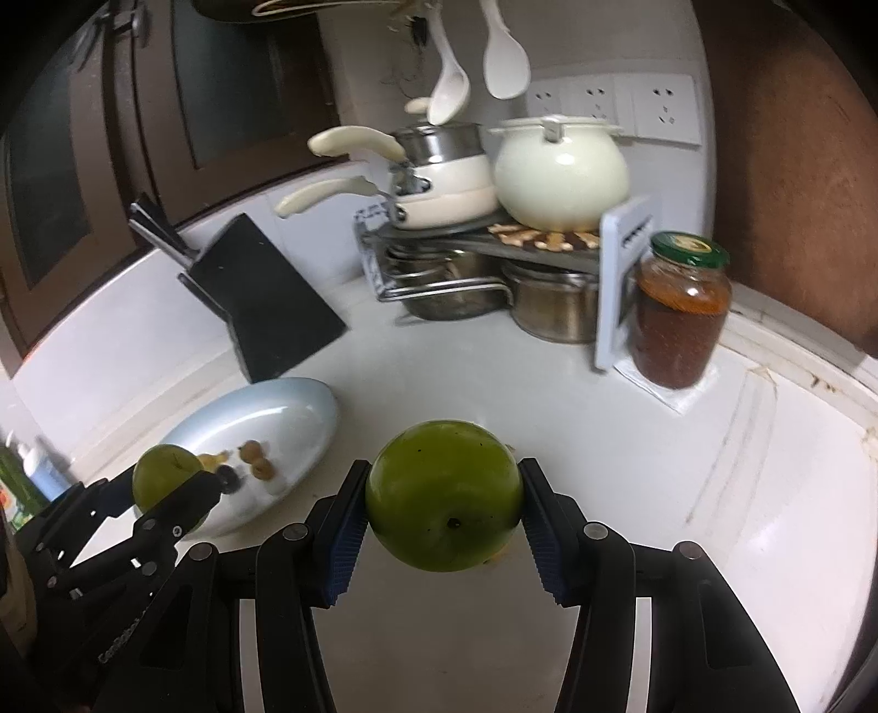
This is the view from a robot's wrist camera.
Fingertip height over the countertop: 4.9 inches
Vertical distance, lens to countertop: 9.1 inches
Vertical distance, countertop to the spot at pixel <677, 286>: 4.5 inches
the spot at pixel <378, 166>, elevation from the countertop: 9.1 inches
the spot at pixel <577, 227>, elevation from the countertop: 5.5 inches
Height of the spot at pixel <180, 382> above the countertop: 1.6 inches
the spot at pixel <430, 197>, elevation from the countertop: 7.0 inches
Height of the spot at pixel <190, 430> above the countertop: 0.6 inches
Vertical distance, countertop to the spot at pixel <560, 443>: 0.0 inches
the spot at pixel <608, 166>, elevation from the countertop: 8.2 inches
